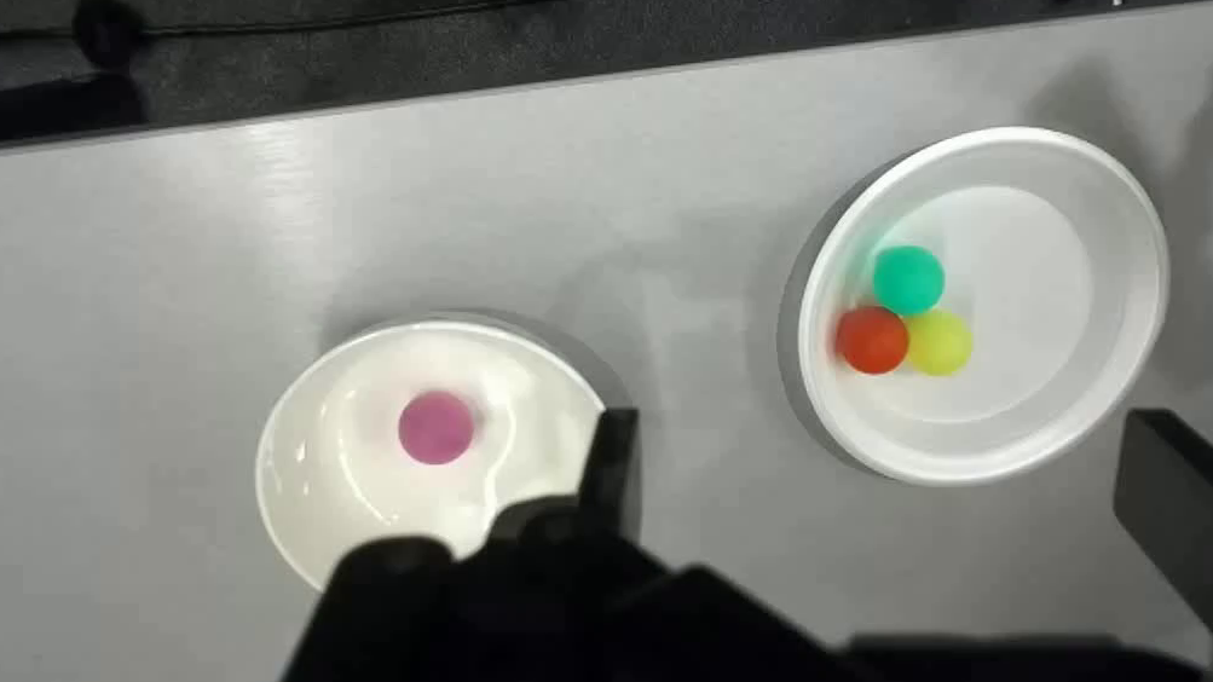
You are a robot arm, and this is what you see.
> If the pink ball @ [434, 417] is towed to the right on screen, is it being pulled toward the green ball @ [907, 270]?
Yes
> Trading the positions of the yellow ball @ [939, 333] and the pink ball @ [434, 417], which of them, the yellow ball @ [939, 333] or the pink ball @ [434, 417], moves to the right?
The pink ball
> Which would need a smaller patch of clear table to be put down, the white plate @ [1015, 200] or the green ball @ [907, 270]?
The green ball
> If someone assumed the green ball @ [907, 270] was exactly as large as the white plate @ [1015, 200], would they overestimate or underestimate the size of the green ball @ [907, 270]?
Overestimate
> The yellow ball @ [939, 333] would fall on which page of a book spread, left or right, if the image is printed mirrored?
Left
